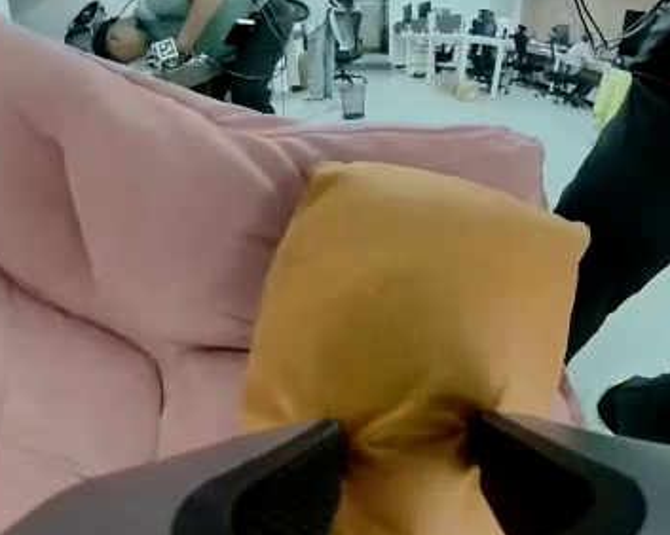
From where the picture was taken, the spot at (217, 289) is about 8.6 inches away.
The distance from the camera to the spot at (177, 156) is 8.2 inches.
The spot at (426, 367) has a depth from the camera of 3.3 inches.
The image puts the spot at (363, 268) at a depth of 3.9 inches.
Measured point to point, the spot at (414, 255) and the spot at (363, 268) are 0.7 inches apart.
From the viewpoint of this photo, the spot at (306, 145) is 8.0 inches away.
